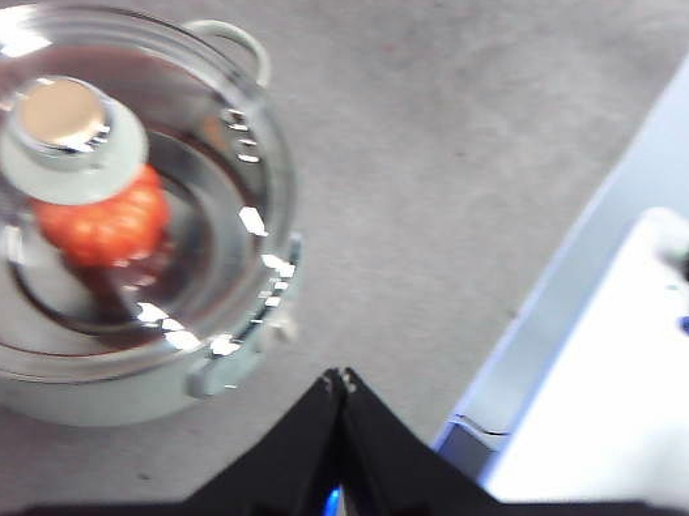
**What's the depth of the point at 45,51 in this frame?**
374 mm

**Work out how far the orange pumpkin at 109,225 is from the camera's viewpoint.**
374 mm

**Measure the straight-line distance from the orange pumpkin at 109,225 to the pot at 122,387.**
112 mm

